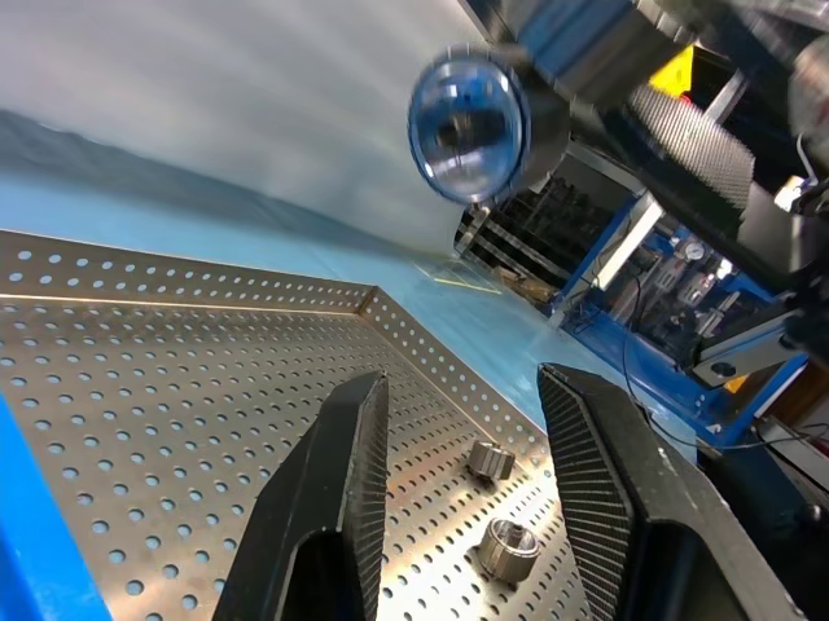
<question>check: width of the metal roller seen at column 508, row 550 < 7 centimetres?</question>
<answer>yes</answer>
